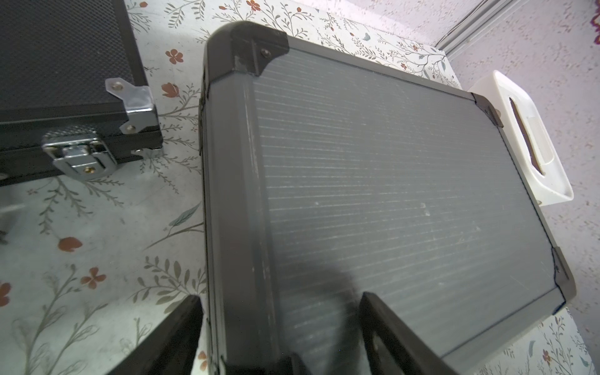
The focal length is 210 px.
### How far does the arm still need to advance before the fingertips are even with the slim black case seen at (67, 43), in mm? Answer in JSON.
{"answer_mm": 81}

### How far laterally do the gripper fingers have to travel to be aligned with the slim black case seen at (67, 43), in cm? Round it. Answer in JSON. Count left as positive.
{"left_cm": 13}

